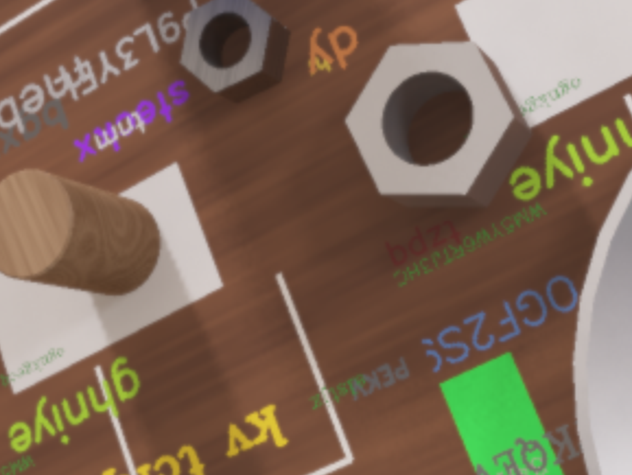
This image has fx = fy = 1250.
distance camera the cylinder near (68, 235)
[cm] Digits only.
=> 32.3
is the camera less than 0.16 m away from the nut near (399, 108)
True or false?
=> false
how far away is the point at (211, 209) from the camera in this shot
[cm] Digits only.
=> 36.0
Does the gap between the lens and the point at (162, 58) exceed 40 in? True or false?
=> false
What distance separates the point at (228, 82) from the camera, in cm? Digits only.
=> 34.8
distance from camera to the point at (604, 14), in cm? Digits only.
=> 32.3
